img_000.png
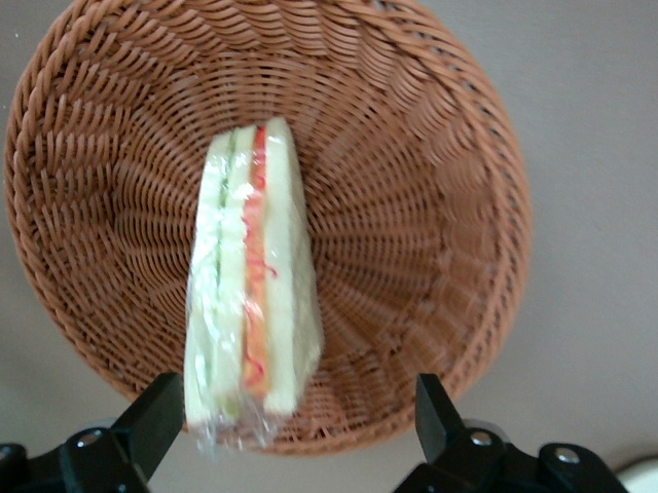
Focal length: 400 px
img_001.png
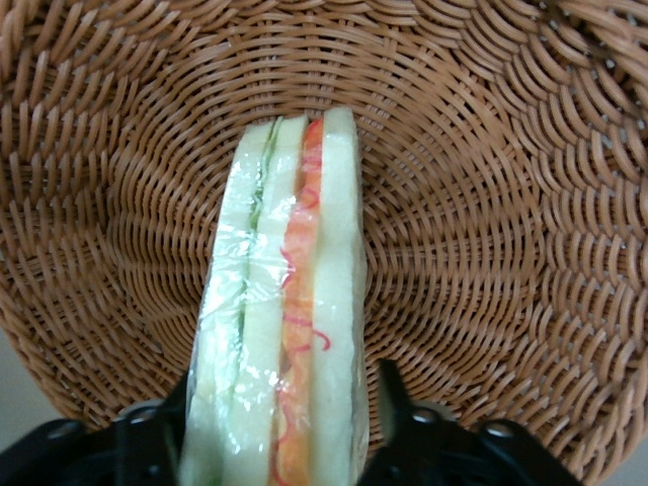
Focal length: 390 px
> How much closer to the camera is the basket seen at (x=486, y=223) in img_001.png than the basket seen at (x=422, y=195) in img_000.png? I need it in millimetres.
70 millimetres.
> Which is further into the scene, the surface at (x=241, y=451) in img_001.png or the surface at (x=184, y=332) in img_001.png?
The surface at (x=184, y=332) in img_001.png.
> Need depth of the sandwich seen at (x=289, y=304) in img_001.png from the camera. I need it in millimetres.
120 millimetres.
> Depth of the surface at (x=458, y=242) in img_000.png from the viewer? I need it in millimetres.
235 millimetres.
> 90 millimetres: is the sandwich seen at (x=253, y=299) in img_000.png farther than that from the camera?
Yes.
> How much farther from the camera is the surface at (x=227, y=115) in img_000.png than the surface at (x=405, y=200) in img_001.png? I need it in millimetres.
57 millimetres.
